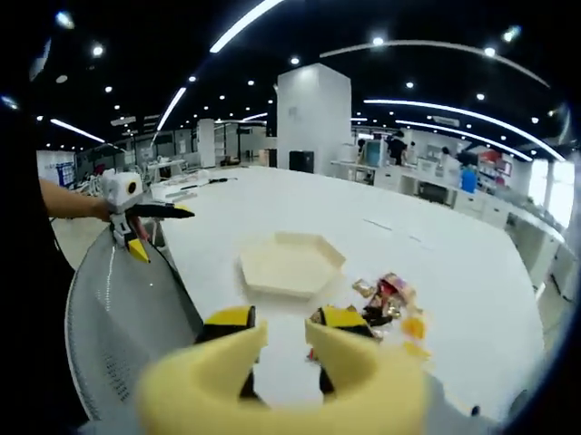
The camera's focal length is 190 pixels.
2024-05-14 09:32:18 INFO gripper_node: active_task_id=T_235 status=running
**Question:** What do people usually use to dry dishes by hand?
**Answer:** A tea towel

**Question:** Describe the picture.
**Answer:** A wide-angle view from a gripper with yellow and black fingers shows a large white surface with a shallow tray and some colourful small items, in a bright open room where another gripper is held at the left.

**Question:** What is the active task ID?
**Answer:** The active task ID is T_235.

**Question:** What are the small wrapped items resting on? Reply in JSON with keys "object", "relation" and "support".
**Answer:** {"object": "small wrapped items", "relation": "on", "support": "white table"}

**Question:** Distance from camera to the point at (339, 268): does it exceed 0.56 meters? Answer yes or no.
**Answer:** No

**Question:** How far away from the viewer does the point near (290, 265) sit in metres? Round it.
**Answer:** 0.4

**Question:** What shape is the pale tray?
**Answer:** The pale tray is hexagonal.

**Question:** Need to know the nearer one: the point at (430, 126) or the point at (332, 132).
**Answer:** point at (332, 132)

